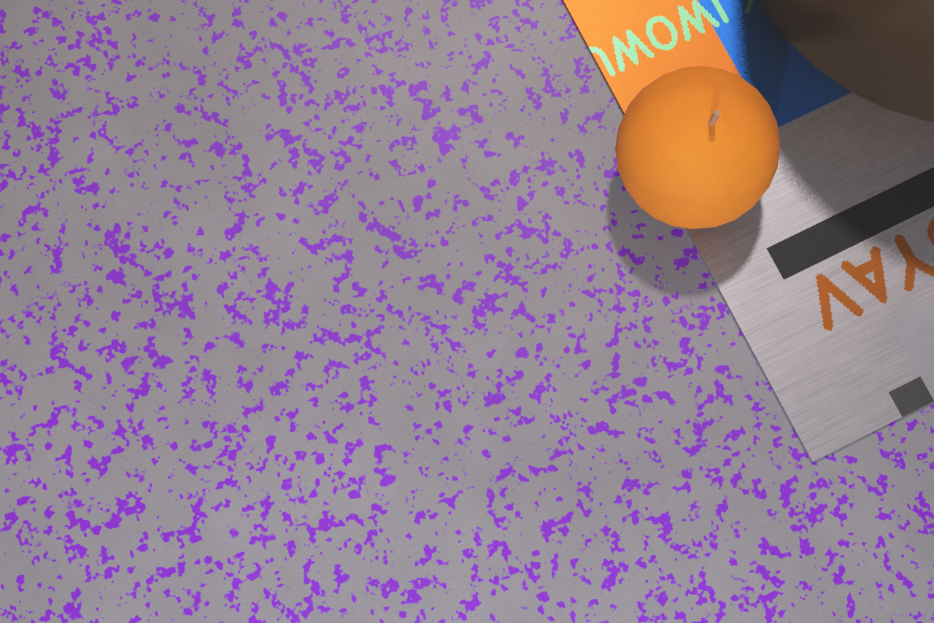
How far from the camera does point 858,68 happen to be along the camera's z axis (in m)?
0.476

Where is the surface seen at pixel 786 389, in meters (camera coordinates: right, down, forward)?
(0.127, 0.031, 0.473)

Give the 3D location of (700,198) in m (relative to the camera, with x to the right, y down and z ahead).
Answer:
(0.086, -0.042, 0.439)

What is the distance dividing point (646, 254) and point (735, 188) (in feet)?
0.189

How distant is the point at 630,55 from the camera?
499 millimetres

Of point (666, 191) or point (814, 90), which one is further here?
point (814, 90)

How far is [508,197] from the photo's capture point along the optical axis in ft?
1.607

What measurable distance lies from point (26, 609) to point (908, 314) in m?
0.365

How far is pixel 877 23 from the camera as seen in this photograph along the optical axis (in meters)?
0.440

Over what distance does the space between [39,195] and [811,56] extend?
0.324 meters

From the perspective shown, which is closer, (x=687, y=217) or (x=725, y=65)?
(x=687, y=217)

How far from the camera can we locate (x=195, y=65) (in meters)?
0.501

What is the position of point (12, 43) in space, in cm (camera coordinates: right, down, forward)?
(-19.2, -11.3, 50.3)

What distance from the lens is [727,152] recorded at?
43.3cm

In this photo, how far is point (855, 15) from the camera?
445mm

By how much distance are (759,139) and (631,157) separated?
0.155 ft

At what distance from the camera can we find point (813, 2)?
46.2cm

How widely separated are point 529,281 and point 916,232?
0.521 ft

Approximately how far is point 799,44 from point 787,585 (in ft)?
0.722

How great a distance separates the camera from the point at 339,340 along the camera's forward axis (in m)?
0.479
